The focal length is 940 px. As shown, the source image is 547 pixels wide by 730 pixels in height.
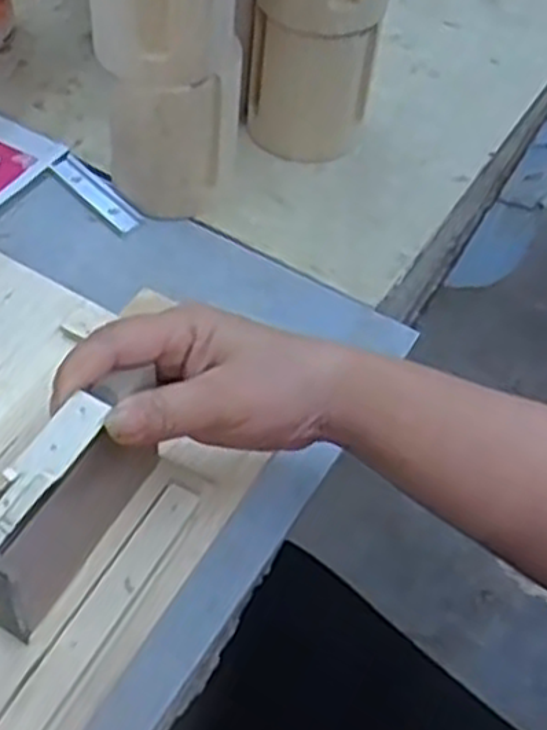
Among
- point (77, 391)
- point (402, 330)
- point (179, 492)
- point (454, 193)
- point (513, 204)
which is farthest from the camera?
point (513, 204)

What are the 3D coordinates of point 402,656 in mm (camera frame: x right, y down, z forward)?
(76, 174, 598)

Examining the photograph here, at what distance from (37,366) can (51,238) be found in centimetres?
12.8

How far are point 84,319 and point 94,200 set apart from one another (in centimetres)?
13.6

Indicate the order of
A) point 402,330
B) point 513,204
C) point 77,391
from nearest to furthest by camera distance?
1. point 77,391
2. point 402,330
3. point 513,204

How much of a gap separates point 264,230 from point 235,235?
0.71 inches

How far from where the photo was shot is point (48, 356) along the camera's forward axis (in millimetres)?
468

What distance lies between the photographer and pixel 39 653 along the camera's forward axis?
0.371 metres

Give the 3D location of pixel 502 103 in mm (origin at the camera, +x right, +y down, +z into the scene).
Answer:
(164, -188, 679)

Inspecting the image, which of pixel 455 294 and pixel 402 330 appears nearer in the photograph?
pixel 402 330

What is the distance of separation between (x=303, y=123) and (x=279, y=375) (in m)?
0.278

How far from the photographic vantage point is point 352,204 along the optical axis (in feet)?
1.959

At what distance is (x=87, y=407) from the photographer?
0.351 m

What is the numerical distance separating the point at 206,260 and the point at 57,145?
0.140 meters

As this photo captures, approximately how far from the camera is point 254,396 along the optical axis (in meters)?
0.366

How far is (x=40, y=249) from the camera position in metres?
0.559

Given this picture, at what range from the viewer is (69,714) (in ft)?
1.215

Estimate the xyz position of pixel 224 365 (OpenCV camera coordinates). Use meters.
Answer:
(-0.019, 0.000, 0.368)

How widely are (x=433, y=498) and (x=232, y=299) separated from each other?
0.673 ft

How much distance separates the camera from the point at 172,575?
405 mm

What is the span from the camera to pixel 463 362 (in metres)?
1.474

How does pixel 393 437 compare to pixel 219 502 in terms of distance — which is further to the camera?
pixel 219 502

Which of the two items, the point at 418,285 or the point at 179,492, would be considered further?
the point at 418,285
